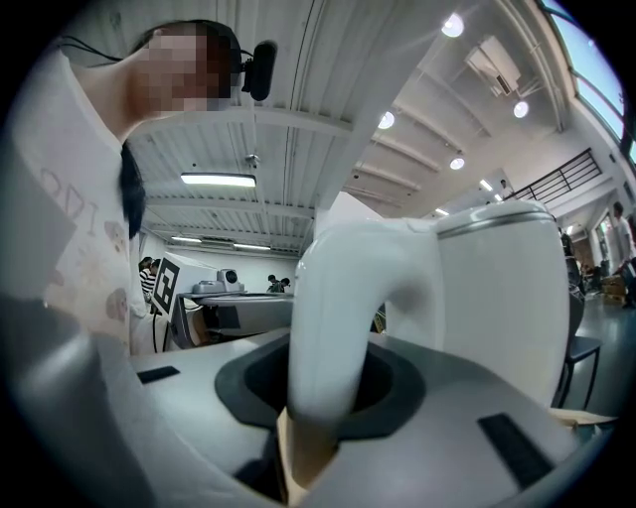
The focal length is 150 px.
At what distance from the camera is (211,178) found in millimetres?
1769

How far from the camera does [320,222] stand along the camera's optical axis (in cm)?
273.0

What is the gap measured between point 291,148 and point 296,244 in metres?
3.266

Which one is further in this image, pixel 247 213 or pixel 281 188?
pixel 247 213

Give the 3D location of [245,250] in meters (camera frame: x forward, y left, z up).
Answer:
(5.230, 2.743, 0.106)

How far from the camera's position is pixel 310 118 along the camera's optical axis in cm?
124.6

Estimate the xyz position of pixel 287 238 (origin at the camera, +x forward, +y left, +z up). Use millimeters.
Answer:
(4677, 1026, 469)

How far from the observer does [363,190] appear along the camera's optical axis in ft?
21.793

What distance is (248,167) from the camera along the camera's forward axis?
2.016 m

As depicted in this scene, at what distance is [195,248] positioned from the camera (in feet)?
15.611

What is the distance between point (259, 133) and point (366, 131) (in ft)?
4.158

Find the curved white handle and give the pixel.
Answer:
(338, 288)

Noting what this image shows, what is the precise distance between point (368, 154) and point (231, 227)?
17.766ft

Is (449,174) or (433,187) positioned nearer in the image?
(449,174)

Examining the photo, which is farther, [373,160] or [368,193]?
[368,193]

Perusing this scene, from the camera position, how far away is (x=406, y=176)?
18.691 feet

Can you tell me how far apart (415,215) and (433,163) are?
104.65 inches

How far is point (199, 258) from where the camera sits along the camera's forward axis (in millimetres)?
4801
